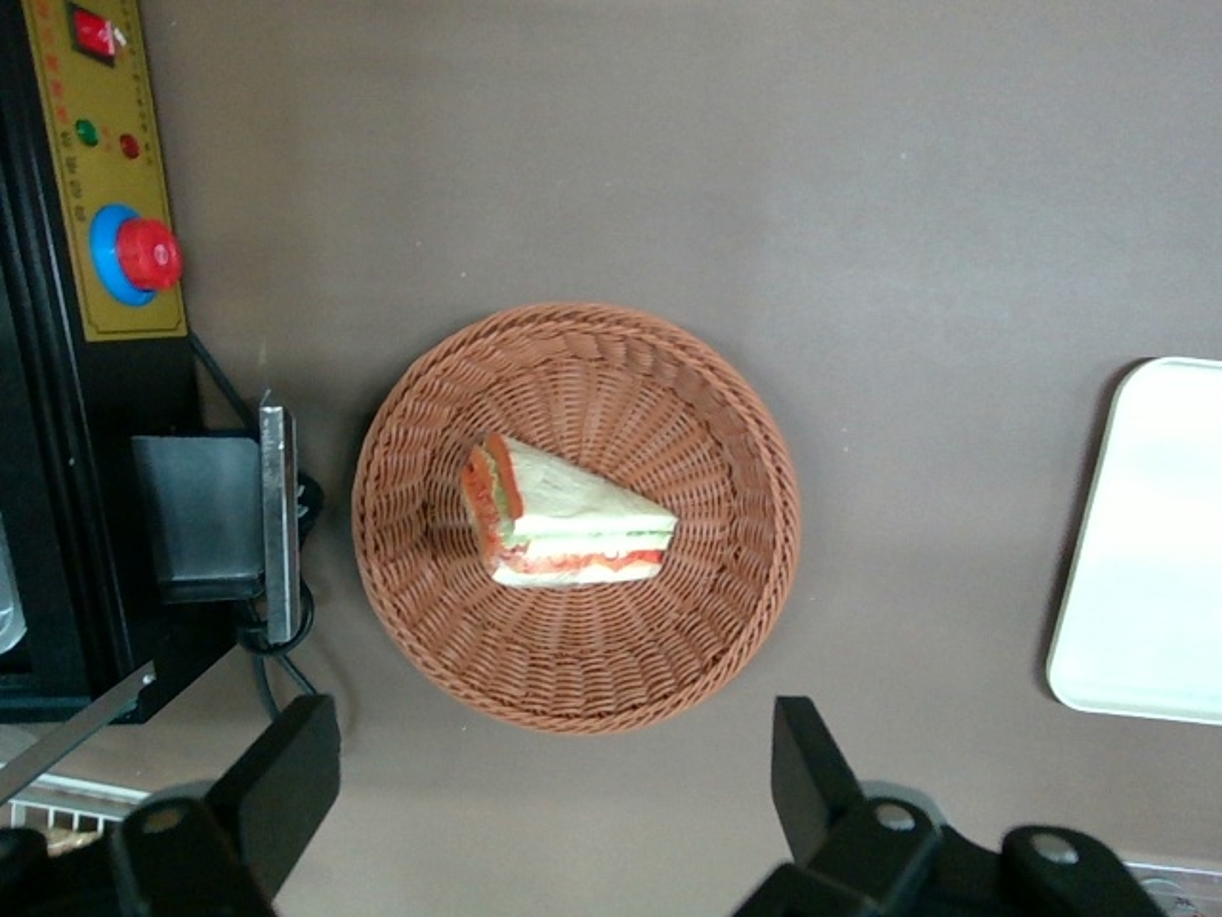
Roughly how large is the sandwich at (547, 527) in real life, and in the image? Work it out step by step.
Actual size: about 13.6 cm
Opposite edges: (462, 494), (658, 570)
Apparent size = sqrt((658 - 462)^2 + (570 - 494)^2) = 210 px
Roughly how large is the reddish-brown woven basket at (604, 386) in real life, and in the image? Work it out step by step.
Actual size: about 29.1 cm
Opposite edges: (354, 518), (799, 518)
Apparent size = 799 - 354 = 445 px
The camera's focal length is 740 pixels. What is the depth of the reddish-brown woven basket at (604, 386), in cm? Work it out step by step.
Depth = focal length * actual size / apparent size = 740 * 29.1 / 445 = 48.4 cm
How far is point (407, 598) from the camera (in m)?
0.512
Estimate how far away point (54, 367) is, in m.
0.385
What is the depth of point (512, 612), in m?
0.541
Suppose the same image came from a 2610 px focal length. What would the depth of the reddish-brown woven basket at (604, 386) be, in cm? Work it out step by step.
Depth = focal length * actual size / apparent size = 2610 * 29.1 / 445 = 170.7 cm
